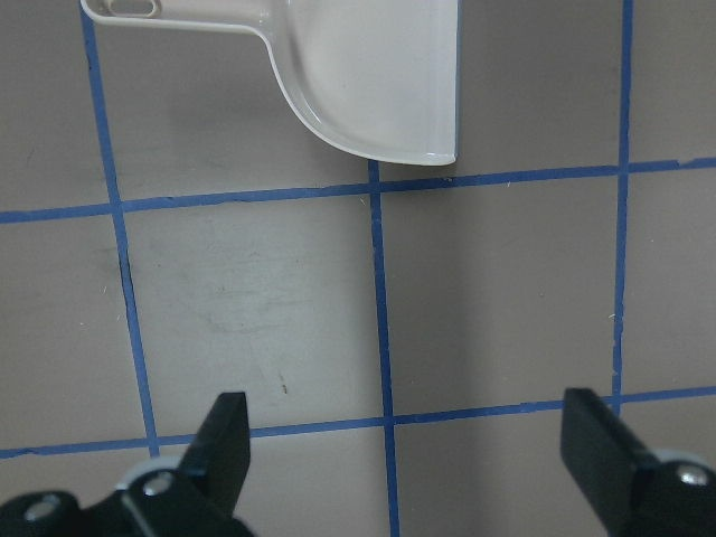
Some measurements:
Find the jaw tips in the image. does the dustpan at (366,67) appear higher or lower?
In the image, the dustpan at (366,67) appears higher than the jaw tips.
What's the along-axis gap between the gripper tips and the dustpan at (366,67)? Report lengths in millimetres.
341 mm in the pointing direction.
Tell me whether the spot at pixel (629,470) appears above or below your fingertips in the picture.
In the picture, the spot at pixel (629,470) is below the fingertips.
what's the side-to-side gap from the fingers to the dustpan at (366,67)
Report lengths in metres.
Roughly 0.020 m left.
